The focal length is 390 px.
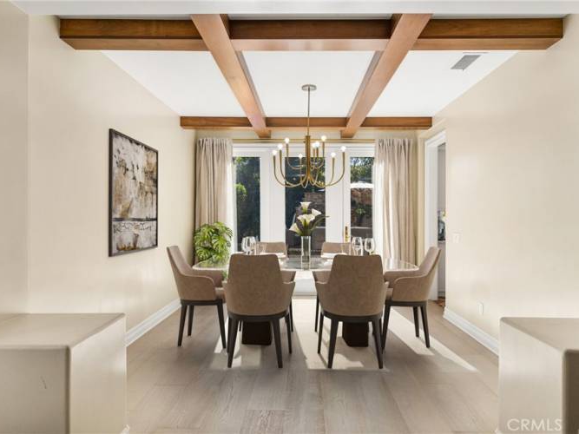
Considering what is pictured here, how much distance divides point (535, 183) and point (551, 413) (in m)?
1.87

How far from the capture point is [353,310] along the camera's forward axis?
3086 millimetres

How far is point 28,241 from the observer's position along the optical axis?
234 centimetres

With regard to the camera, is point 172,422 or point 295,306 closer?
point 172,422

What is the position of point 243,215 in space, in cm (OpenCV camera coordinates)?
(-72, -2, 619)

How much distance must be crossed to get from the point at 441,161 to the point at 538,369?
4.92 metres

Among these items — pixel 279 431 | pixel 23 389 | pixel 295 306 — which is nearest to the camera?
pixel 23 389

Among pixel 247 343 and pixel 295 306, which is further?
pixel 295 306

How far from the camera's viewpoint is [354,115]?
470cm

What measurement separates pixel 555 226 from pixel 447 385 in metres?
1.34

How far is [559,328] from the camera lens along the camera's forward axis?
1.83 meters

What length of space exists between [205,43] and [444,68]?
7.02ft

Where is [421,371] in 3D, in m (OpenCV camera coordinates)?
(1.02, 1.20, 3.02)

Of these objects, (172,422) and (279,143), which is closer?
(172,422)

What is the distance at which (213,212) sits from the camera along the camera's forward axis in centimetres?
589

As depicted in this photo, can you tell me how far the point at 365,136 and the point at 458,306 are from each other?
2.87 m

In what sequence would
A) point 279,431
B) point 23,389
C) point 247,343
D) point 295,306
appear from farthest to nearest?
point 295,306 → point 247,343 → point 279,431 → point 23,389

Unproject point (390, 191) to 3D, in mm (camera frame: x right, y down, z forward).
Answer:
(1499, -381, 5800)

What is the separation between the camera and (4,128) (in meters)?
2.06

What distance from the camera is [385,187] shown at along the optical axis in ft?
19.1

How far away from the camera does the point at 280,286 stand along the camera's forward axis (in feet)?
10.2

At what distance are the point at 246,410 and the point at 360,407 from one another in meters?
0.72

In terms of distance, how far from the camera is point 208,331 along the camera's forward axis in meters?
4.12
